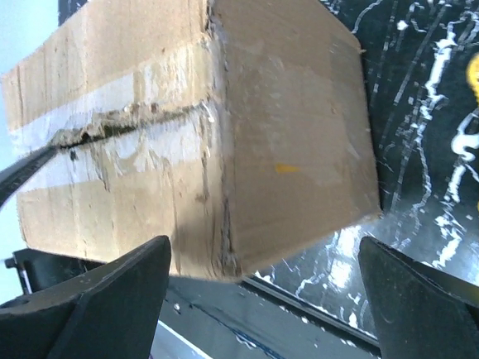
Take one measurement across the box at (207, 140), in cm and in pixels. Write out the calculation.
Real size ≈ 28.4 cm
Edges: (13, 140), (370, 140)
Apparent size = 370 − 13 = 357 px
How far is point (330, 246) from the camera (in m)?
0.305
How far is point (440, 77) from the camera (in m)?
0.234
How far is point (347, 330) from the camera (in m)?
0.305
